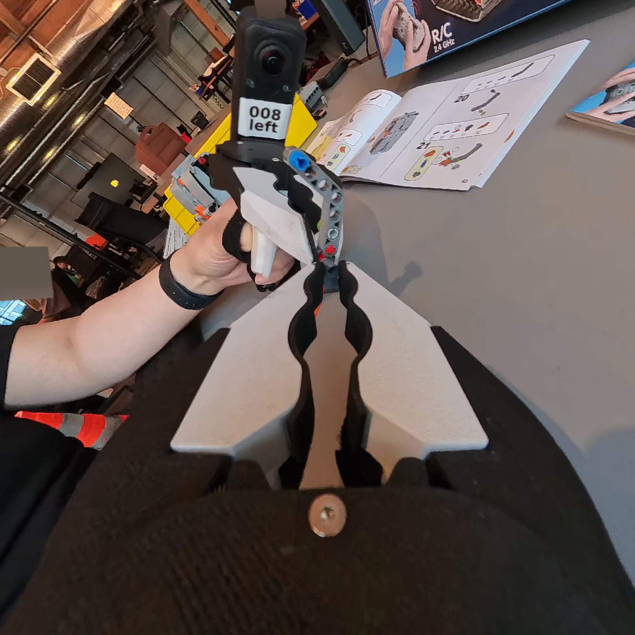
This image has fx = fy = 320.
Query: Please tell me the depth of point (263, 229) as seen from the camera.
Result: 17.5 centimeters
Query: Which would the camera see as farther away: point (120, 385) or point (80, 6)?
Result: Point (80, 6)
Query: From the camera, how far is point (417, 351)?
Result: 8.6 centimeters
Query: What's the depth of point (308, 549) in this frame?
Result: 5.0 centimeters
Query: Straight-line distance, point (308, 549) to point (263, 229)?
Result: 15.2 centimeters
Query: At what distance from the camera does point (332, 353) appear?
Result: 20.8 centimeters
